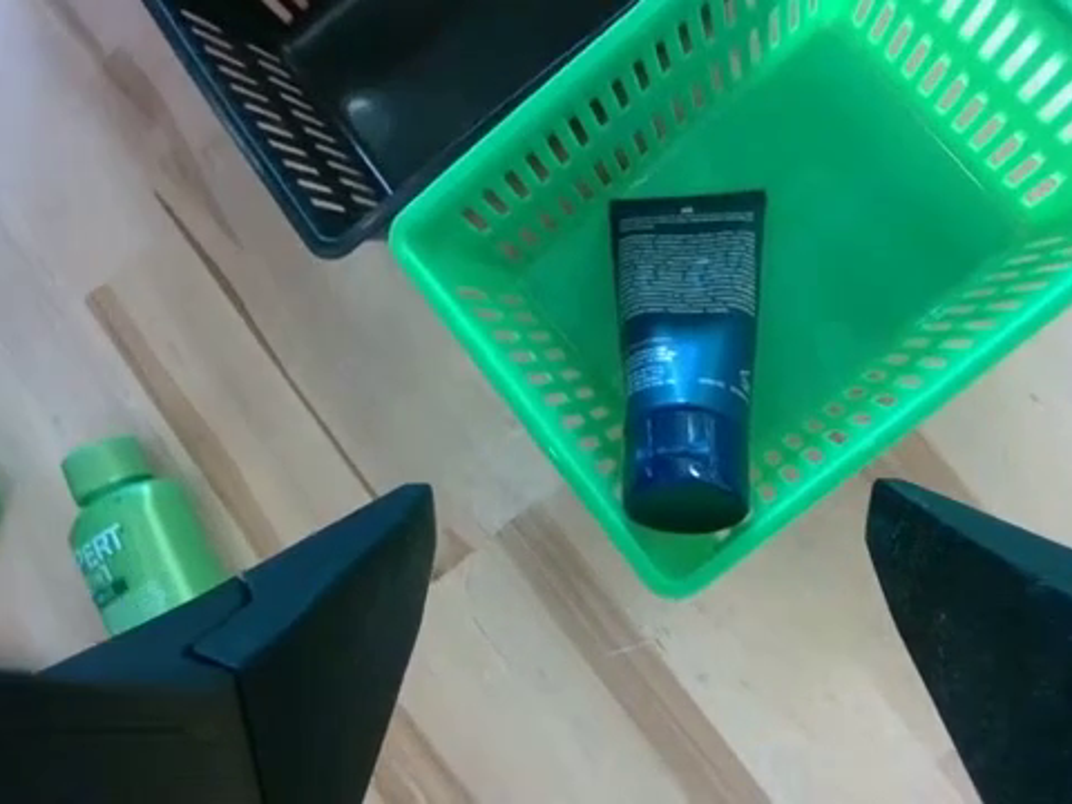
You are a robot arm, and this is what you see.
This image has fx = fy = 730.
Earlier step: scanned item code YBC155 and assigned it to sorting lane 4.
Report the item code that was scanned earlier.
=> YBC155
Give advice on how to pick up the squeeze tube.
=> Grip it gently across its sides so the contents aren't squeezed out.
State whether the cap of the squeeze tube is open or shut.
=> shut
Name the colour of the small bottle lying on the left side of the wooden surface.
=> green
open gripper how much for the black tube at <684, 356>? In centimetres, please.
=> 3 cm
